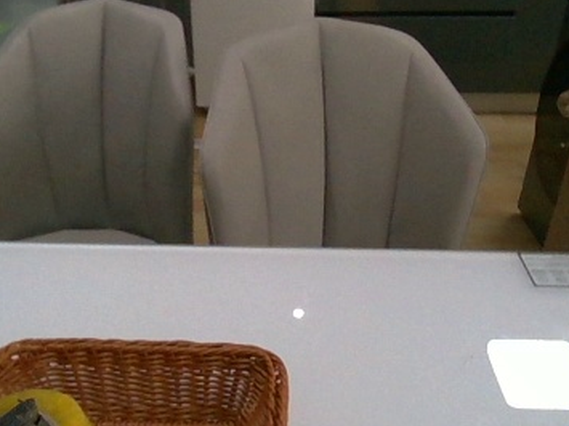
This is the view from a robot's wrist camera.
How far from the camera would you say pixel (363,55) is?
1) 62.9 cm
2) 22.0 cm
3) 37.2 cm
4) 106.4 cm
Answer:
4) 106.4 cm
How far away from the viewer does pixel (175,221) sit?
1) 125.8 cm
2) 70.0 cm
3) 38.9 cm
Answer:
1) 125.8 cm
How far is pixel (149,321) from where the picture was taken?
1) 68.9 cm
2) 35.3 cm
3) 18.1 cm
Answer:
1) 68.9 cm
